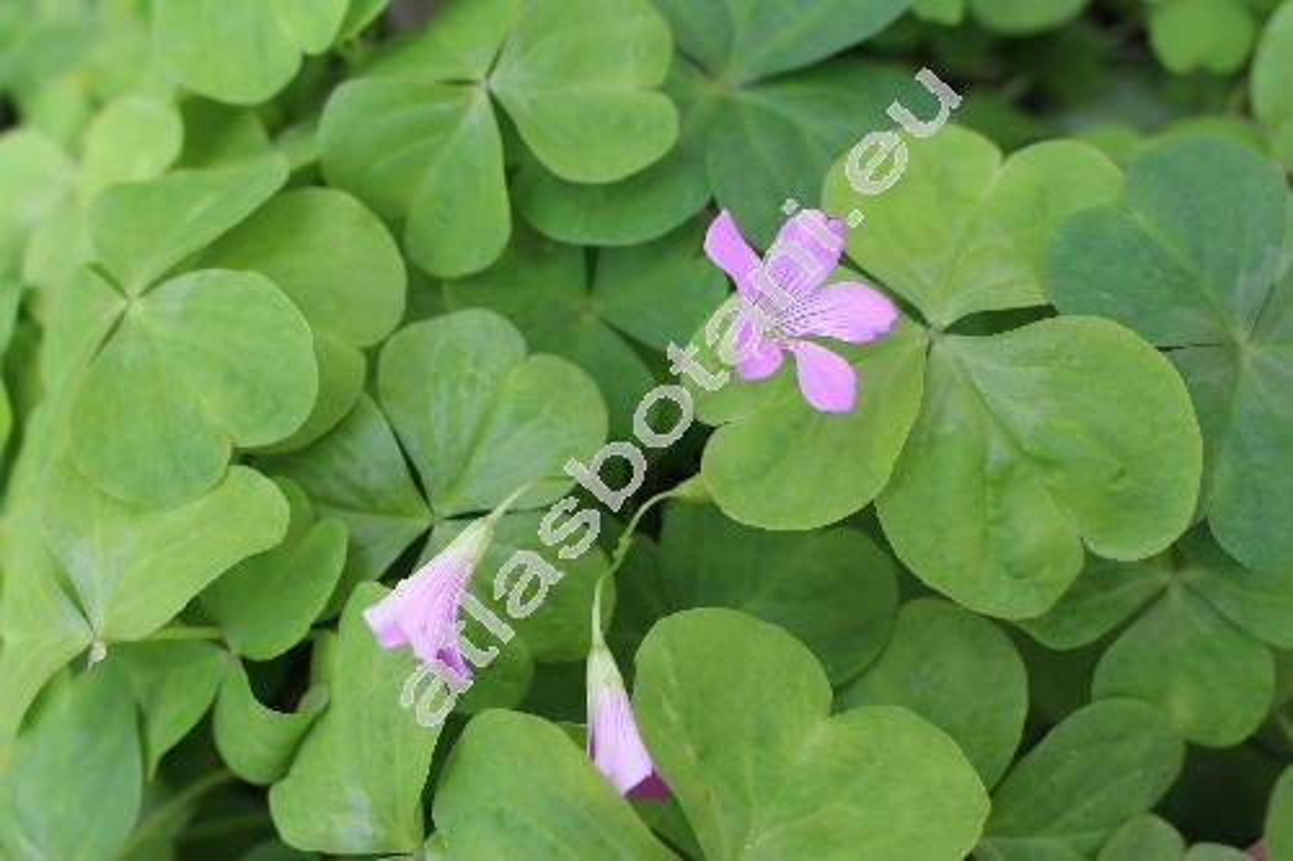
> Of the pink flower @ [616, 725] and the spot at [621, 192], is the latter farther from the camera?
Yes
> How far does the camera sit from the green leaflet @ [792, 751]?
20.3 cm
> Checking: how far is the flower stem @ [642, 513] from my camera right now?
21.9 cm
